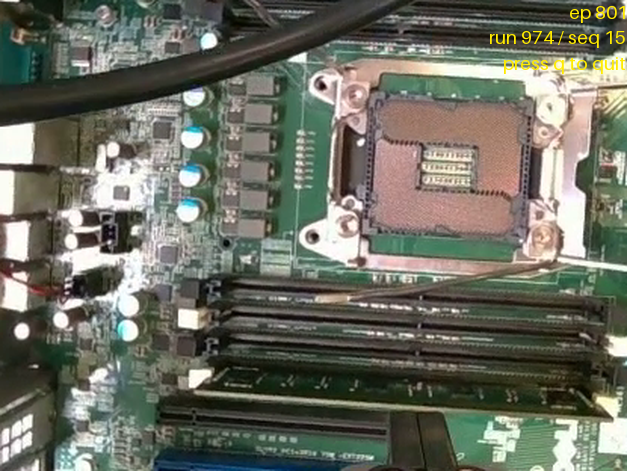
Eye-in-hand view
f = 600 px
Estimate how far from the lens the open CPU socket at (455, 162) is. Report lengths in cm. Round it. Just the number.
21
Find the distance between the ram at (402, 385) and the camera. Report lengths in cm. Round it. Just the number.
21
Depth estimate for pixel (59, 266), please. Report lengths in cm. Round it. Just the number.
24
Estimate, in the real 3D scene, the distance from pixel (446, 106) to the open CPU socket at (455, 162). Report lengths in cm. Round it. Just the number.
2
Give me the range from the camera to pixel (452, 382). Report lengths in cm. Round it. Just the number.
21
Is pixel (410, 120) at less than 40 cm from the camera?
Yes.
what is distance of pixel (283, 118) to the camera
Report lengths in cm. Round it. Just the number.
22
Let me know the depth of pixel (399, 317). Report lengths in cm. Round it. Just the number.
22
